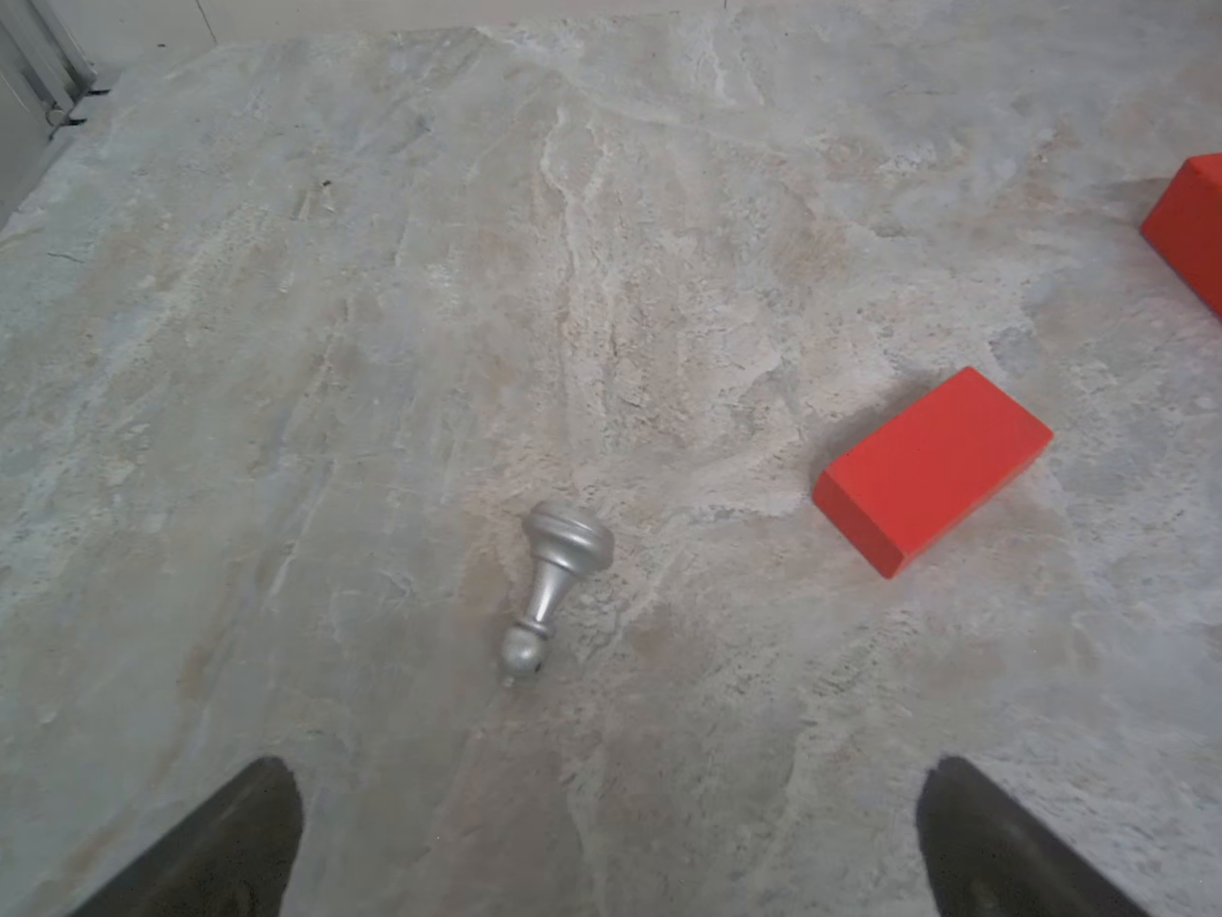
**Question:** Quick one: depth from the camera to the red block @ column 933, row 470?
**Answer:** About 17 cm

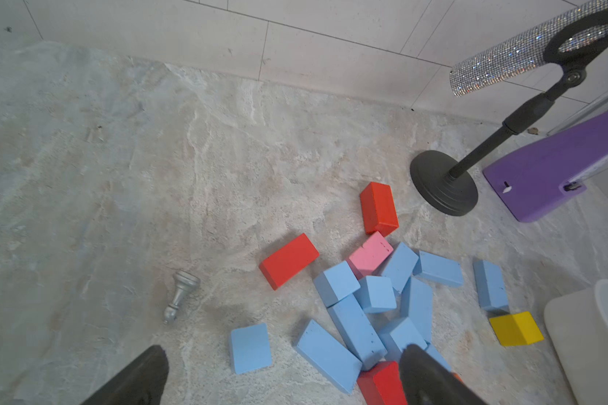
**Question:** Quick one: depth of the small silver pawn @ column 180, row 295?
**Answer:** About 21 cm

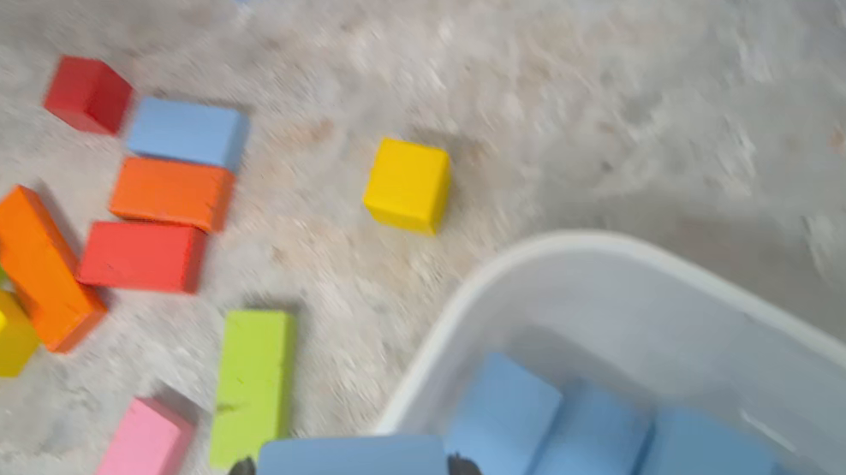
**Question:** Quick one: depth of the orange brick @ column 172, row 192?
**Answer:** About 30 cm

